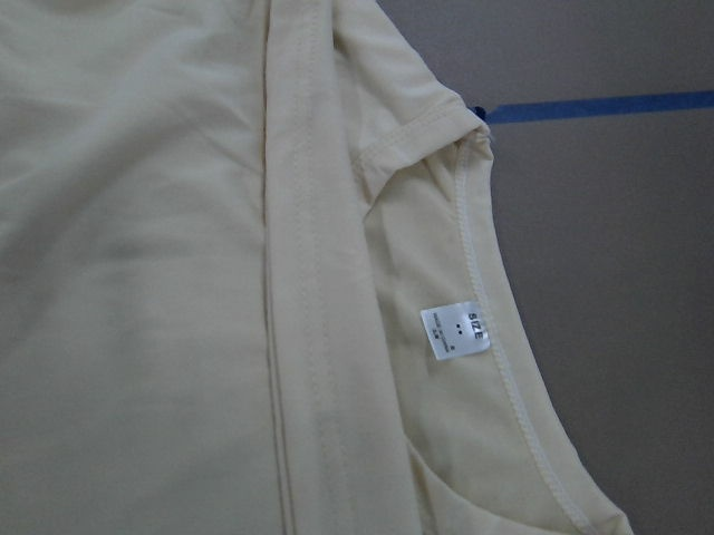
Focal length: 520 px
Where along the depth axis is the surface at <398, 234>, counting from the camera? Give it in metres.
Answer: 0.218 m
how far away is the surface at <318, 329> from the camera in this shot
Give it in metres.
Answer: 0.194 m
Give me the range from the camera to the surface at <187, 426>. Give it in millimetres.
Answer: 177 mm
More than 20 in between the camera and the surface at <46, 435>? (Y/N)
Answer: N
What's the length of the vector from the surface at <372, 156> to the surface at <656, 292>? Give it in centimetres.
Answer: 13.8 cm
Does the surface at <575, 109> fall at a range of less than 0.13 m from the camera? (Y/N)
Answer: N
